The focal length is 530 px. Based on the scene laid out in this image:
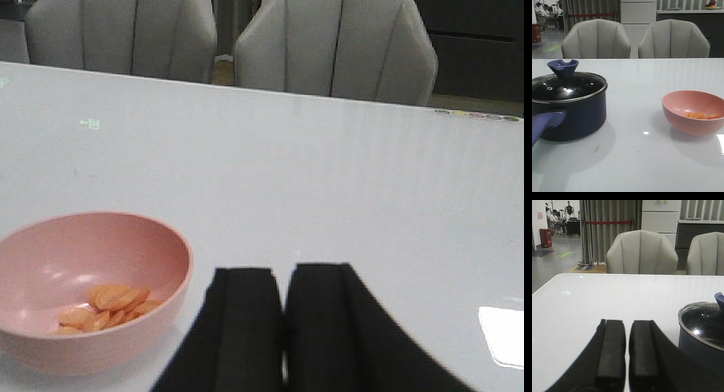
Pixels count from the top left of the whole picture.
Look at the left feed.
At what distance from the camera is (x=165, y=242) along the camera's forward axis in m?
0.389

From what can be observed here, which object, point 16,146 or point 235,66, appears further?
point 235,66

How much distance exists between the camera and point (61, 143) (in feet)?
2.151

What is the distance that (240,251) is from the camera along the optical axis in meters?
0.476

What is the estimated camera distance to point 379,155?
2.275 ft

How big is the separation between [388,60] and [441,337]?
3.193 ft

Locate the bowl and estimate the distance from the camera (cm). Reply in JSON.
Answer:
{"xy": [37, 340], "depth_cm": 29.2}

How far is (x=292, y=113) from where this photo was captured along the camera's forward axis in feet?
2.683

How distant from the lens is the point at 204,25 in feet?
4.171

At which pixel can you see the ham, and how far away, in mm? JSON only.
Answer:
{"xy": [106, 308], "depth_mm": 381}

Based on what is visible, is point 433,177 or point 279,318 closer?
point 279,318

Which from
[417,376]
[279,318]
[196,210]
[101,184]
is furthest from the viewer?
[101,184]

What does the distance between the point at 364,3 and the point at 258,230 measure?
3.120ft

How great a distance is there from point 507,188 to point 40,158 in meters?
0.545

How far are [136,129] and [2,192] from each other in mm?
214

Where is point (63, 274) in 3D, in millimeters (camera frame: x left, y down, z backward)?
(139, 55, -382)

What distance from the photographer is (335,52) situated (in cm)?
131.3

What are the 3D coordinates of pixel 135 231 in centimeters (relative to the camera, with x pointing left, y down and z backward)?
(9.3, 2.6, -39.8)

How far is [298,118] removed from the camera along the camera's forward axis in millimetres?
805
